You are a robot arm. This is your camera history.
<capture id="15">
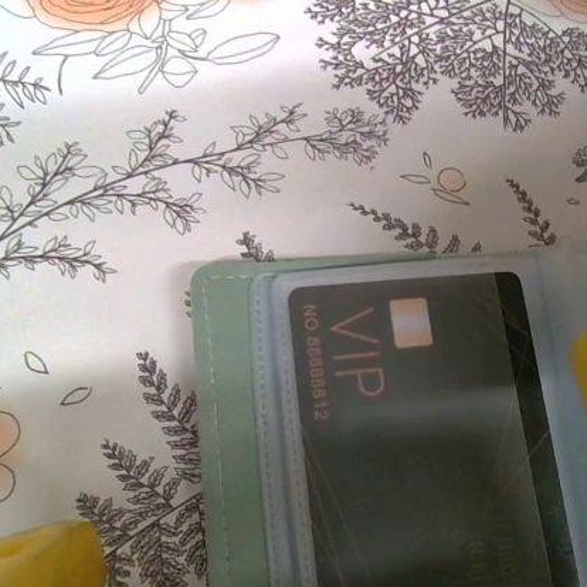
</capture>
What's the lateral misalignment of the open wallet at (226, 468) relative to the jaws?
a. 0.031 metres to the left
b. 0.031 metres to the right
a. 0.031 metres to the left
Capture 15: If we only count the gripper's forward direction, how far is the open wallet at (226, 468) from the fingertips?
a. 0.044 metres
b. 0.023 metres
b. 0.023 metres
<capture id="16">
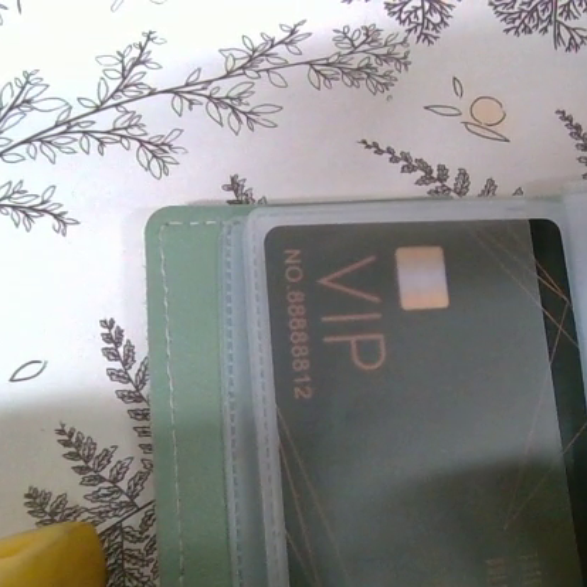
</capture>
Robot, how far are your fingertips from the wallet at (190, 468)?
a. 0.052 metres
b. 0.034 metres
b. 0.034 metres
